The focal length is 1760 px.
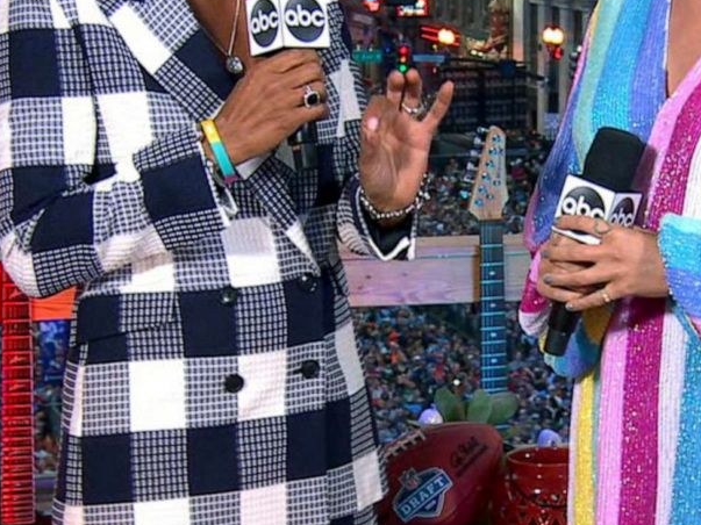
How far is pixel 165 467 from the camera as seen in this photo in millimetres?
1662

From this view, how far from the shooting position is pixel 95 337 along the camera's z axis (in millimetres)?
1673

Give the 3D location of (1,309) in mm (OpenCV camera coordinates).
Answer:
(-478, 64, 2486)

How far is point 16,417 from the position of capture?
2483 millimetres

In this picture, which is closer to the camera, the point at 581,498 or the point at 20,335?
the point at 581,498

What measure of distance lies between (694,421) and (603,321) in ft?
0.45

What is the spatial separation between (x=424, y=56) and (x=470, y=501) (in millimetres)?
27577

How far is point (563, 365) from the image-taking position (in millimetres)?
1659

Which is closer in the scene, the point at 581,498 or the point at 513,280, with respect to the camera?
the point at 581,498

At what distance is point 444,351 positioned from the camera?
45.6 feet

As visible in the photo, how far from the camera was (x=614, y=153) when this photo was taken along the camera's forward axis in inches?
58.9

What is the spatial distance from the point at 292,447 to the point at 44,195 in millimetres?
333

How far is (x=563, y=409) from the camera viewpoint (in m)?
10.4

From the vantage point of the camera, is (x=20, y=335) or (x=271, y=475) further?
(x=20, y=335)

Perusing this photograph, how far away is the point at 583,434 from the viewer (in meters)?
1.66

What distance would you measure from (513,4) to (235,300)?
93.8ft

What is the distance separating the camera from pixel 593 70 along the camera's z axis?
167cm

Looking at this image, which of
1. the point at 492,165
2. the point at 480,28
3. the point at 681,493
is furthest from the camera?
the point at 480,28

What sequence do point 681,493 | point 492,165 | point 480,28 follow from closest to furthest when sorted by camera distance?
point 681,493 < point 492,165 < point 480,28

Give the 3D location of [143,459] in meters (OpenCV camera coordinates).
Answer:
(-0.19, 0.18, 1.66)

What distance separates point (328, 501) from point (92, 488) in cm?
23

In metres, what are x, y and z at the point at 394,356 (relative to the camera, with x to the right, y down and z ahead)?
(0.34, 0.71, 13.42)

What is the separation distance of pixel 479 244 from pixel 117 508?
2.84 feet
